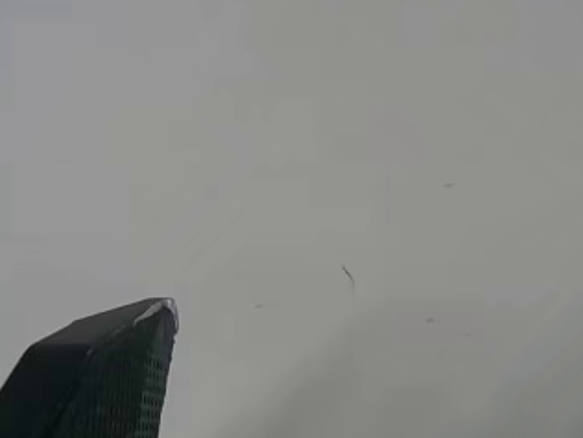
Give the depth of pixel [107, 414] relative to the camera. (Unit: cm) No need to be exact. Relative to the camera, pixel [107, 414] sits at a depth of 8 centimeters.
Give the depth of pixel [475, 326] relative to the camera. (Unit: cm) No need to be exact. Relative to the camera, pixel [475, 326] sits at a depth of 15 centimeters.
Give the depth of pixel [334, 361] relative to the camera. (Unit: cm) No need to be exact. Relative to the camera, pixel [334, 361] sits at a depth of 15 centimeters.
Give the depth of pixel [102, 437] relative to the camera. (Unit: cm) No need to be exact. Relative to the camera, pixel [102, 437] sits at a depth of 8 centimeters.
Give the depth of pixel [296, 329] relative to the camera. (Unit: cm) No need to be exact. Relative to the camera, pixel [296, 329] sits at a depth of 16 centimeters.
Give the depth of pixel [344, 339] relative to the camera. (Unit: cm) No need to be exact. Relative to the camera, pixel [344, 339] sits at a depth of 15 centimeters.
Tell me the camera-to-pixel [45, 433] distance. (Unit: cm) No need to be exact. The range from the camera to pixel [45, 433] is 7 centimeters.
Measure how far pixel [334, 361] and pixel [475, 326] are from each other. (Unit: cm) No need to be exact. The vector from pixel [334, 361] to pixel [475, 326] has a length of 3 centimeters.
